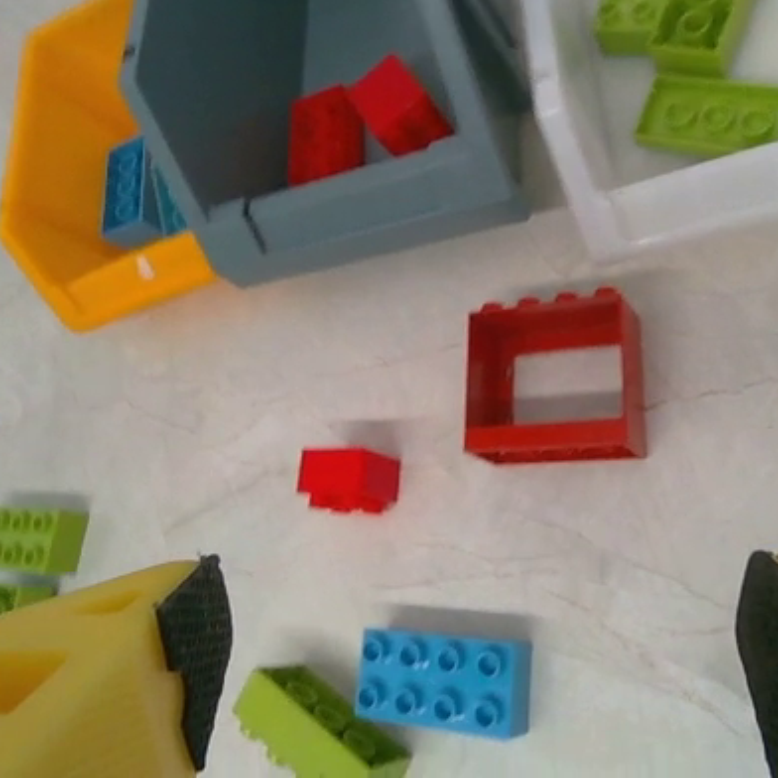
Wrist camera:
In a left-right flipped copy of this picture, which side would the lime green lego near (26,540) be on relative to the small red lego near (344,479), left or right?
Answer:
right
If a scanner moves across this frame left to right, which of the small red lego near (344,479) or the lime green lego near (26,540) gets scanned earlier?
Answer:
the lime green lego
